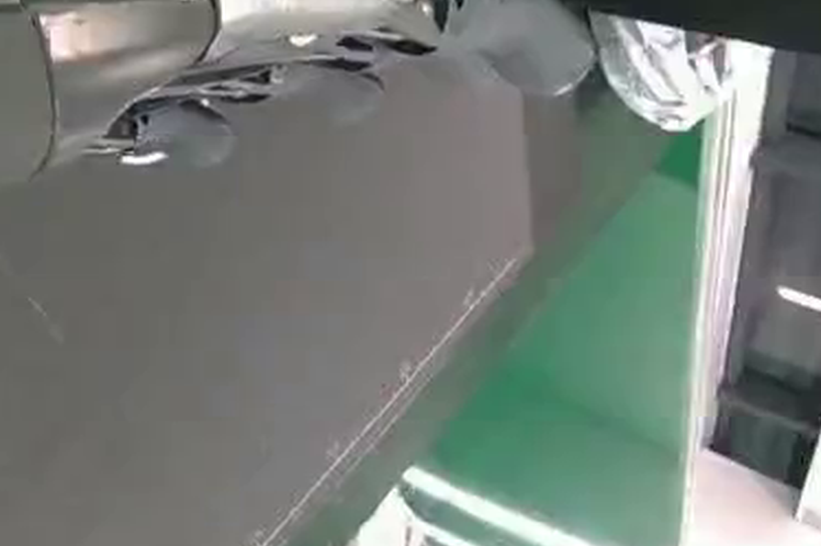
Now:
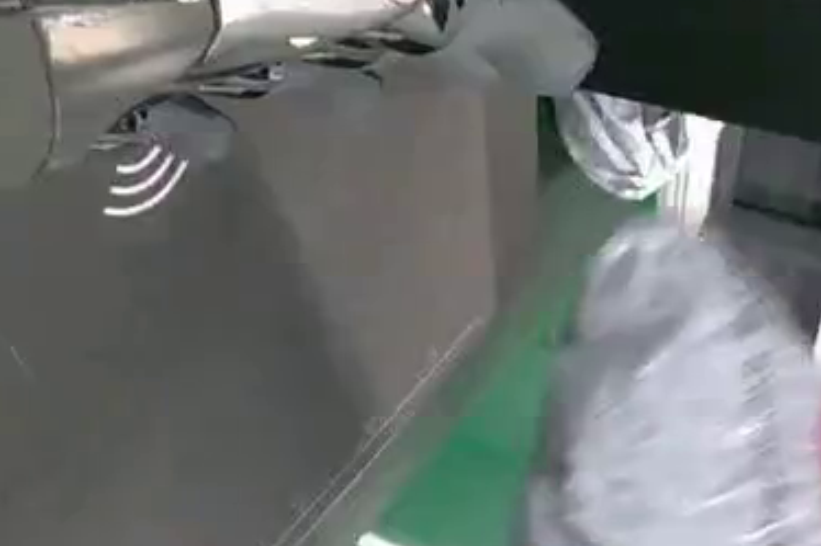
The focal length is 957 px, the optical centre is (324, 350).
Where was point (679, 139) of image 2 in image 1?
[724, 65]
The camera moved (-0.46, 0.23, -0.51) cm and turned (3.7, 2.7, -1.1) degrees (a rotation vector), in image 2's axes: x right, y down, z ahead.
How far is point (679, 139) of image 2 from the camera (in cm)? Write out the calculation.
Same point in image 1: (724, 65)
Lens distortion: small
Corrected for the turn = (724, 65) rotated by (-3.7, -2.7, 1.1) degrees = (671, 143)
Disparity in x = 671 − 679 = -8 px, too small to triangulate
Depth by eye ≈ 50.3 cm
